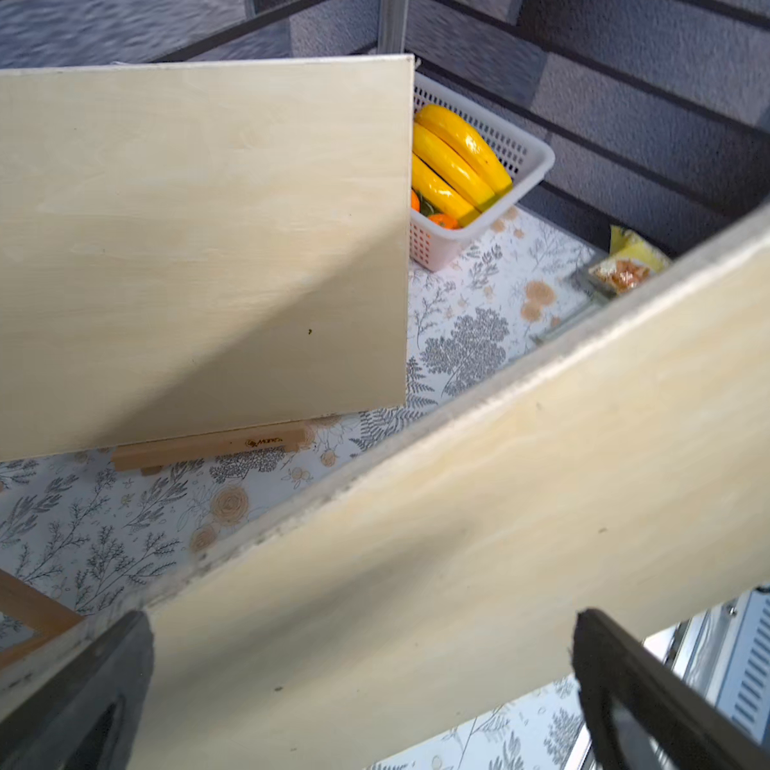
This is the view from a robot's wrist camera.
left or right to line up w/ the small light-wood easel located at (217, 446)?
left
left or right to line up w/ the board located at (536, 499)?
right
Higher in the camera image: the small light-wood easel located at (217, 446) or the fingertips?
the small light-wood easel located at (217, 446)
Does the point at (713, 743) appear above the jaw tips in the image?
no
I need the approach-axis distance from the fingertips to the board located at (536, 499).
4.3cm
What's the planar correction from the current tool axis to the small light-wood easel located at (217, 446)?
left 14.4cm, then down 16.6cm
